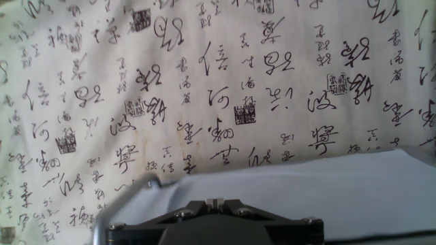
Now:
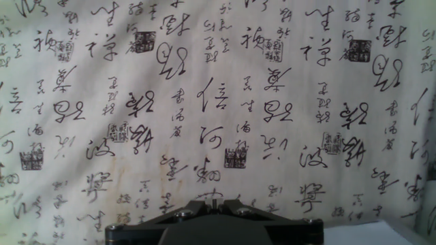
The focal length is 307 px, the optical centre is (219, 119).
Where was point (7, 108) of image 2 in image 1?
[38, 102]
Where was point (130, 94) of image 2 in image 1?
[137, 70]
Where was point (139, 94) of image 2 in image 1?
[146, 69]
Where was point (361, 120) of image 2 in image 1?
[364, 56]
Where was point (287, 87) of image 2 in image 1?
[283, 36]
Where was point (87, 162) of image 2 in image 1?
[113, 138]
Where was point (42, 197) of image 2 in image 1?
[81, 174]
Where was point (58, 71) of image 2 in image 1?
[73, 61]
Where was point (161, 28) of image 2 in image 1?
[154, 3]
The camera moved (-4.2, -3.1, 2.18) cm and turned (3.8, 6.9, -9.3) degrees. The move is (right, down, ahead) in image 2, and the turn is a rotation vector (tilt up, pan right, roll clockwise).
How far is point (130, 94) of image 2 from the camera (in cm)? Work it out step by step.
Same point in image 1: (137, 70)
Lens distortion: small
Without the rotation = (137, 70) rotated by (-3.8, -6.9, 9.3) degrees = (105, 73)
Disparity in x = 105 − 130 = -25 px
Pixels from centre = 105 − 219 = -114 px
Depth = (focal length × move right − pixels from centre × move ahead) ÷ disparity = (307 × (-4.2) − (-114) × 2.18) ÷ (-25) = (-1289.4 − (-248.52)) ÷ (-25) = -1040.88 ÷ (-25) = 41.6 cm
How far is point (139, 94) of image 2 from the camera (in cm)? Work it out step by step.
Same point in image 1: (146, 69)
Lens distortion: small
Without the rotation = (146, 69) rotated by (-3.8, -6.9, 9.3) degrees = (114, 74)
Disparity in x = 114 − 139 = -25 px
Pixels from centre = 114 − 219 = -105 px
Depth = (focal length × move right − pixels from centre × move ahead) ÷ disparity = (307 × (-4.2) − (-105) × 2.18) ÷ (-25) = (-1289.4 − (-228.9)) ÷ (-25) = -1060.5 ÷ (-25) = 42.4 cm
